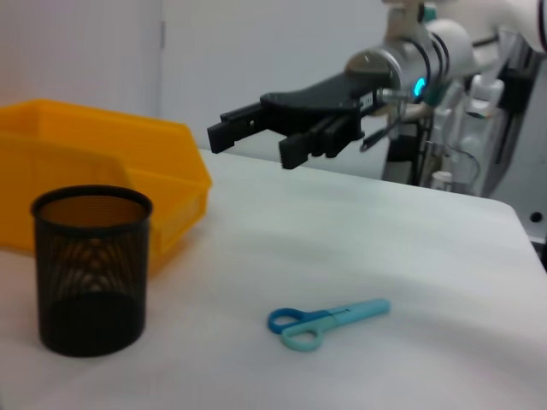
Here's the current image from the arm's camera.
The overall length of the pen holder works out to 13 centimeters.
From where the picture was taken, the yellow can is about 45 centimeters away.
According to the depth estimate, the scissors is 44 centimeters from the camera.
